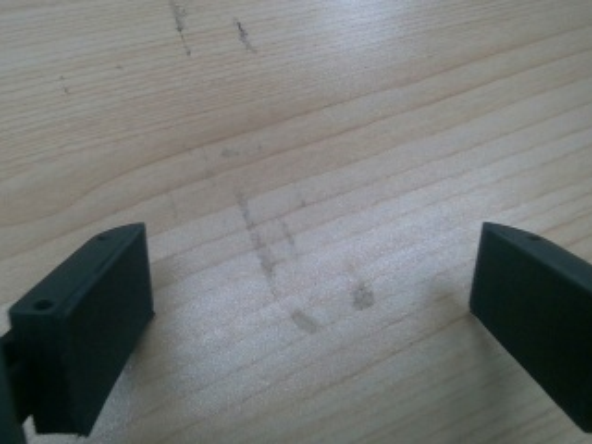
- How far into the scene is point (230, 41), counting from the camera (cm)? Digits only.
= 15.0
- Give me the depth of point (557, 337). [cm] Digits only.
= 7.4
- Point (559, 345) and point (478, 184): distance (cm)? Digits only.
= 7.1
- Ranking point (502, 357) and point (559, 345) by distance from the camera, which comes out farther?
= point (502, 357)
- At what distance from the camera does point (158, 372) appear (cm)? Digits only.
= 10.3
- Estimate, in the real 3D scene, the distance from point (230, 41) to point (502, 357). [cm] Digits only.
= 13.8
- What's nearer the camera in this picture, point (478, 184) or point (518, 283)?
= point (518, 283)
